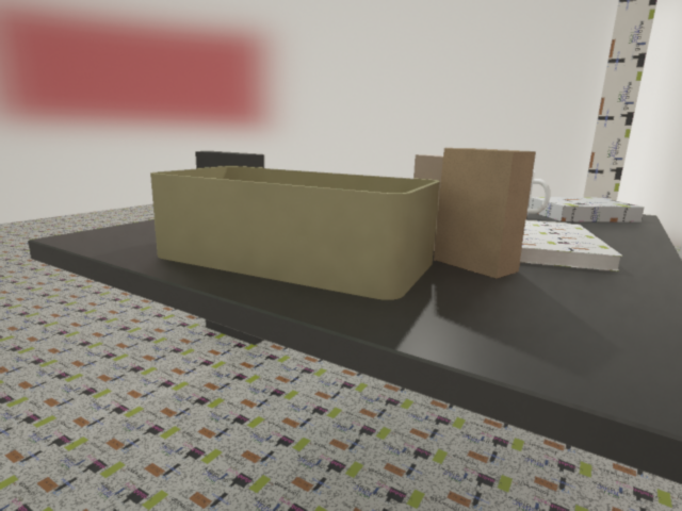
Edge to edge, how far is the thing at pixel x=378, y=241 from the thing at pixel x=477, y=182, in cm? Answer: 0.8 centimeters
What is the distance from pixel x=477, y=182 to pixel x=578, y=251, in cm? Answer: 17.4 centimeters
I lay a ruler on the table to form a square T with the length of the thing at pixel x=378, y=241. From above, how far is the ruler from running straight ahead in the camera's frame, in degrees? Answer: 24°
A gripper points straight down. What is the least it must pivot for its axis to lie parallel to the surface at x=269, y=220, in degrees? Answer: 0°
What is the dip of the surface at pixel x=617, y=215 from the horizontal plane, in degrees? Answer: 89°
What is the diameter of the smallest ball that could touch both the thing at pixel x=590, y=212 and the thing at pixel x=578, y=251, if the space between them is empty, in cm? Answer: 14.5 centimeters
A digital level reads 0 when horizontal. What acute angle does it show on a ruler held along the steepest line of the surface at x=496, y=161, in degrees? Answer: 90°
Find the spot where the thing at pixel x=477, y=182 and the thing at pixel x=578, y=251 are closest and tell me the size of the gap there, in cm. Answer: 2.9 centimeters
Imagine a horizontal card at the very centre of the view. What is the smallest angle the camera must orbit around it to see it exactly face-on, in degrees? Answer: 74°
